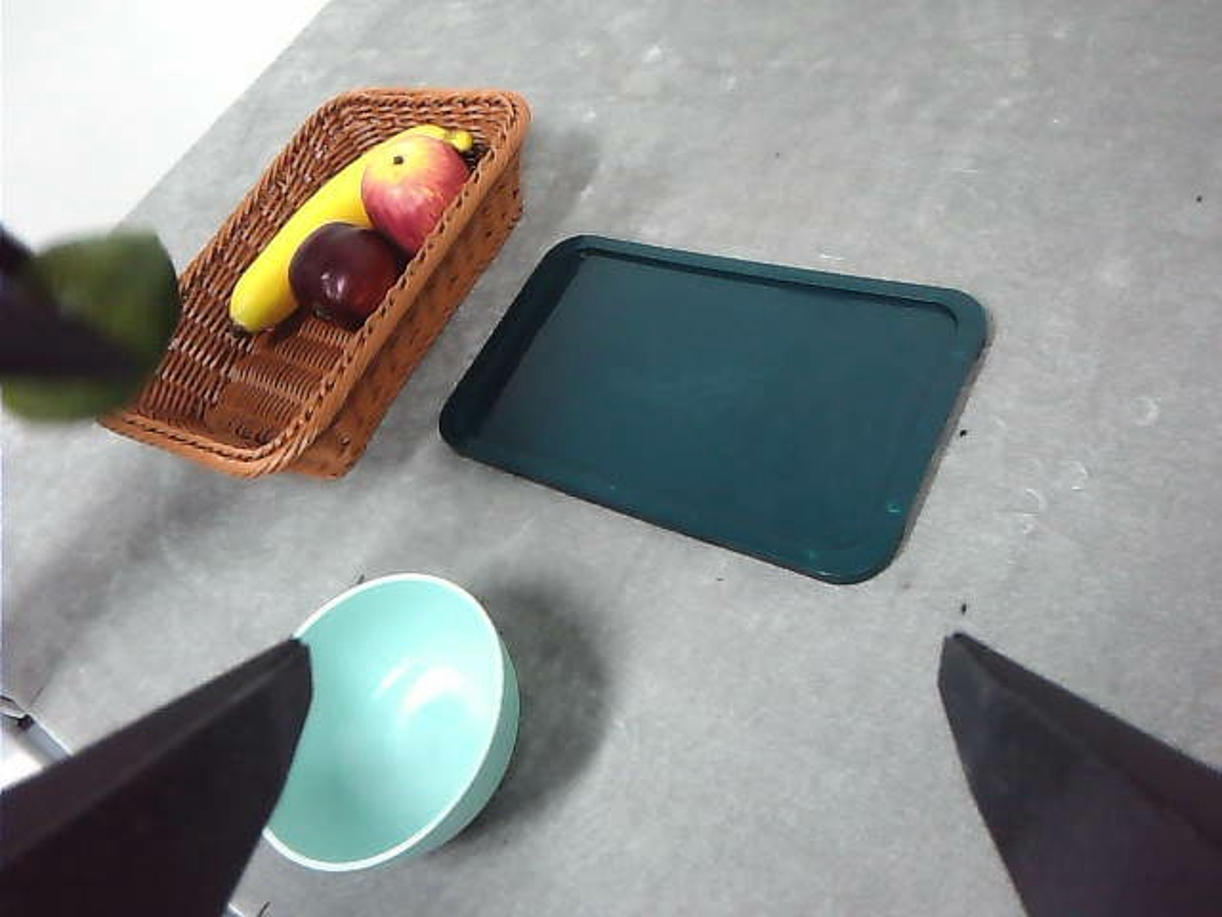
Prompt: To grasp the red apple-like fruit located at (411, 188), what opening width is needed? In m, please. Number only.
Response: 0.070

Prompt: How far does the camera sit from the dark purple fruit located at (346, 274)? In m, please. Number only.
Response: 0.509

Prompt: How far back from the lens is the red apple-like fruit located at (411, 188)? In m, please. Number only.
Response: 0.518

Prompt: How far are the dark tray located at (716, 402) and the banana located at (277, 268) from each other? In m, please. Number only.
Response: 0.301

